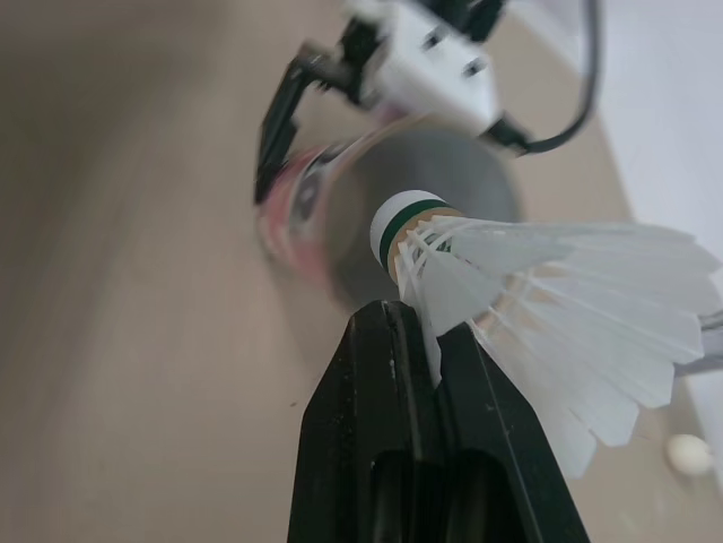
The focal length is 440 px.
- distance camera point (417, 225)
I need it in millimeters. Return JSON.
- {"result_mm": 110}
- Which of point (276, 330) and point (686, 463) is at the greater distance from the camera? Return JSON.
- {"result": "point (686, 463)"}
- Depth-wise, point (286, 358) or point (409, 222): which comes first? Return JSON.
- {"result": "point (409, 222)"}
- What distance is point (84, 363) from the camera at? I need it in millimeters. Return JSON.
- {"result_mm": 184}
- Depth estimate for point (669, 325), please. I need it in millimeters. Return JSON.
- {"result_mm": 90}
